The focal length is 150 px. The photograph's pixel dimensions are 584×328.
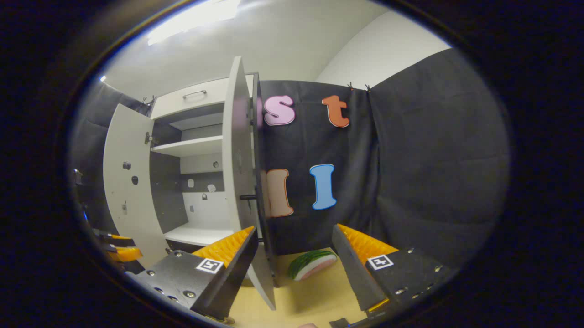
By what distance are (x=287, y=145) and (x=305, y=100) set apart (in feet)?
1.220

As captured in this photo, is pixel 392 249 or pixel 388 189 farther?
pixel 388 189

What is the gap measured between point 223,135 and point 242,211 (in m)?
0.146

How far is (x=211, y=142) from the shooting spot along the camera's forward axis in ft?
1.622

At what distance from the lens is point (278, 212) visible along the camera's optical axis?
0.820 metres

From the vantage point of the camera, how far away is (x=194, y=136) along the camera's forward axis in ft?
2.258

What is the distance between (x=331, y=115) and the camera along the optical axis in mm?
884

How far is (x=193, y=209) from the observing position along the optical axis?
2.224 feet

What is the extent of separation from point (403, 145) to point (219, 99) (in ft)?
3.318

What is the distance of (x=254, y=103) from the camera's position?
47.1 cm

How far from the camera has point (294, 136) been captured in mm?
845

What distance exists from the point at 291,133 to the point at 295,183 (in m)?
0.332

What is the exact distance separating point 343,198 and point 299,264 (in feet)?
1.748

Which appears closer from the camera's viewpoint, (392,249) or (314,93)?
(392,249)

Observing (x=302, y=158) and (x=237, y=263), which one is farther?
(x=302, y=158)

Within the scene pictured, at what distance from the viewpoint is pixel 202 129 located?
0.696 metres

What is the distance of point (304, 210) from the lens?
84.7 centimetres

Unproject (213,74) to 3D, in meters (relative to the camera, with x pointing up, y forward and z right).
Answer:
(1.509, 1.461, -1.136)

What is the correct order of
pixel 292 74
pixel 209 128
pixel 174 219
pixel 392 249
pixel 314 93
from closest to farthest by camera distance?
pixel 392 249 → pixel 174 219 → pixel 209 128 → pixel 314 93 → pixel 292 74

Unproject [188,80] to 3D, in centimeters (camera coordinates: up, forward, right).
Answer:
(145.7, 136.5, -154.4)

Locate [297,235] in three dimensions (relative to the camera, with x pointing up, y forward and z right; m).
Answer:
(-0.497, 0.842, 0.031)

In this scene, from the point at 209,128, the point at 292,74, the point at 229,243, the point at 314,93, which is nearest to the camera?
the point at 229,243

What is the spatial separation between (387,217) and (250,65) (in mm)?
2504
